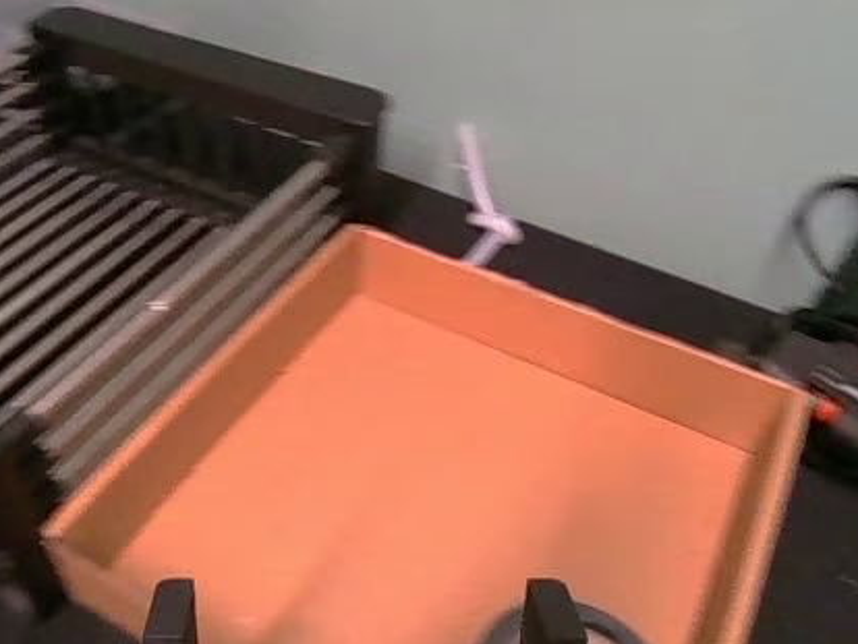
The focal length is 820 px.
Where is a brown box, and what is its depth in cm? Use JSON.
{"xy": [421, 435], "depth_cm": 34.1}
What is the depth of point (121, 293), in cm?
39.2
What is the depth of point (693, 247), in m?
0.417
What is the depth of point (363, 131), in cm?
35.8
